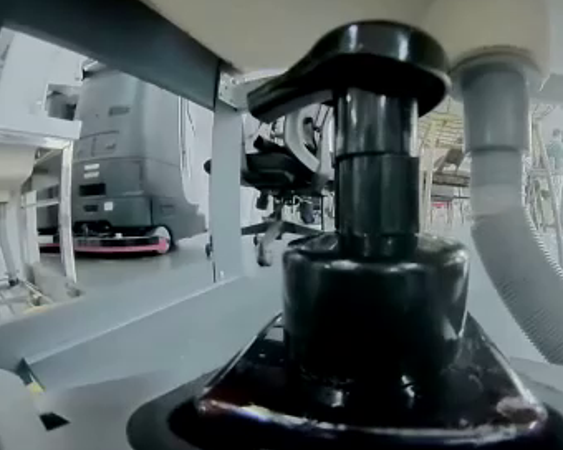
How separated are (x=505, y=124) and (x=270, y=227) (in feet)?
3.56

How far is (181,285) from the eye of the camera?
337 mm

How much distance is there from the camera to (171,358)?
169 millimetres

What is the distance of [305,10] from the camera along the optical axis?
13.4 cm

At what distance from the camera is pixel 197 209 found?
1647 mm

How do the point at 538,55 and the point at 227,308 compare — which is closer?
the point at 538,55

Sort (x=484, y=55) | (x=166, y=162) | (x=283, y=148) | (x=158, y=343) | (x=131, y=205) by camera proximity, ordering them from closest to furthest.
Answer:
(x=484, y=55), (x=158, y=343), (x=283, y=148), (x=131, y=205), (x=166, y=162)

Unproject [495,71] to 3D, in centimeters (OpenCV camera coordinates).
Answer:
(10.3, -8.3, 8.5)

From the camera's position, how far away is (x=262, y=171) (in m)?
1.06

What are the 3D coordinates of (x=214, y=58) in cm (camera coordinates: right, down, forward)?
(-10.7, -23.2, 33.3)

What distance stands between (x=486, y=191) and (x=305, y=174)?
94.2 cm

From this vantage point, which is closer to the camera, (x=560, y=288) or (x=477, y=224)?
(x=560, y=288)

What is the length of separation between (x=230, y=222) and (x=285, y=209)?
87.6 centimetres

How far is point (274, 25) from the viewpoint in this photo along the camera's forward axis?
158 mm

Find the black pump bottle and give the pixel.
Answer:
(373, 295)

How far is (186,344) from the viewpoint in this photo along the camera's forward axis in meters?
0.19

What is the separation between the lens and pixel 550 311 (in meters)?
0.06

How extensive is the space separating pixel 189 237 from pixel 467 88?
5.166ft
